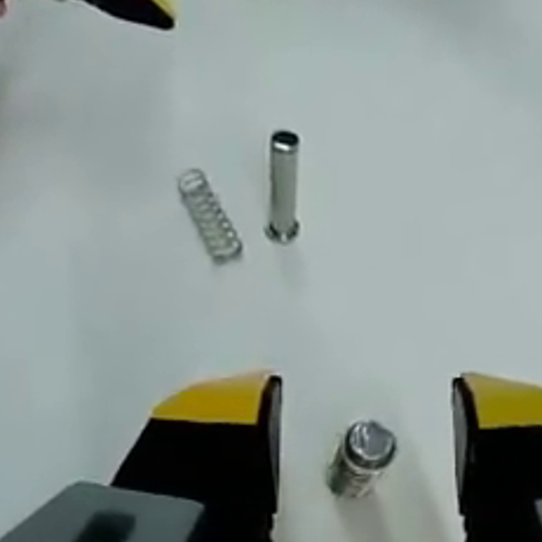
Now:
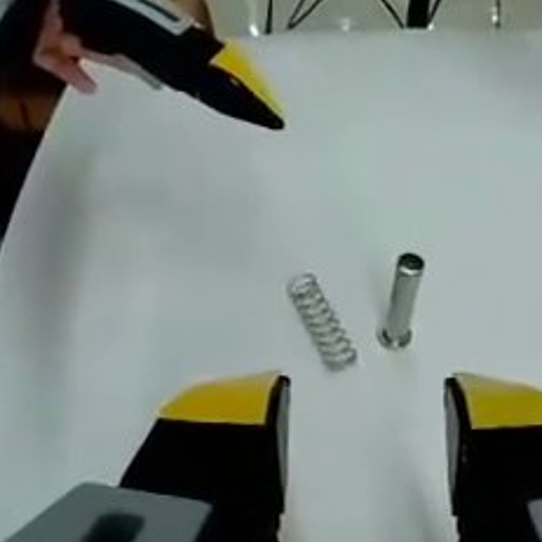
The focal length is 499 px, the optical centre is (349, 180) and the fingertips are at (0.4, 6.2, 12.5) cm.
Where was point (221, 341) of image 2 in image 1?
[119, 251]
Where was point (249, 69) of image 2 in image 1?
out of view
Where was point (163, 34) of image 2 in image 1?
out of view
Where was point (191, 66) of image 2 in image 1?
out of view
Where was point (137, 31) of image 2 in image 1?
out of view
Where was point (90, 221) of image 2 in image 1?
[1, 143]
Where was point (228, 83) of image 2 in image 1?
out of view
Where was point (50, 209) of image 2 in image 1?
out of view
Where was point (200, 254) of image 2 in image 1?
[100, 163]
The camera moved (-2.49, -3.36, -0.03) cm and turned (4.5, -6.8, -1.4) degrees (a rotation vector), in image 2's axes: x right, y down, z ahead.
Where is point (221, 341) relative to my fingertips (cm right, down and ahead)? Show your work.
In image 1: (119, 251)
Lens distortion: too large to triangulate
Depth ~ 23.1 cm
Right of the camera ~ -6.3 cm
Down from the camera ~ 8.0 cm
From the fingertips = (right, down, depth) - fingertips = (-6.3, 8.0, 23.1) - (0.4, 6.2, 12.5) = (-6.7, 1.8, 10.6) cm
Would closing now pinch that exact spot? no
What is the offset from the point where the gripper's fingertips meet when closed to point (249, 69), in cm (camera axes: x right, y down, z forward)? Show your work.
In image 1: out of view, so can't triangulate
Depth ~ 23.1 cm
Right of the camera ~ -4.8 cm
Down from the camera ~ -5.3 cm
From the fingertips = (right, down, depth) - fingertips = (-4.8, -5.3, 23.1) - (0.4, 6.2, 12.5) = (-5.2, -11.5, 10.6) cm
Would closing now pinch that exact spot? no
